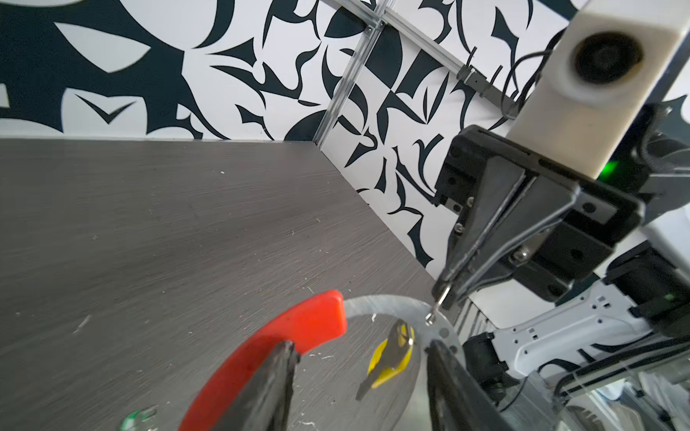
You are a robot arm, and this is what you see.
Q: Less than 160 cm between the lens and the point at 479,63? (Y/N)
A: Y.
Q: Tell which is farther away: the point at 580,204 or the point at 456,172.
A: The point at 456,172.
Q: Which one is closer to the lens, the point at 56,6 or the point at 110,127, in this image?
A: The point at 56,6.
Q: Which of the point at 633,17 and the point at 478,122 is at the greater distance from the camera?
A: The point at 478,122.
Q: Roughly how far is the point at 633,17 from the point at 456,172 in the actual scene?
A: 10.1 cm.
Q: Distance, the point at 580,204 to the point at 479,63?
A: 66.5 cm.
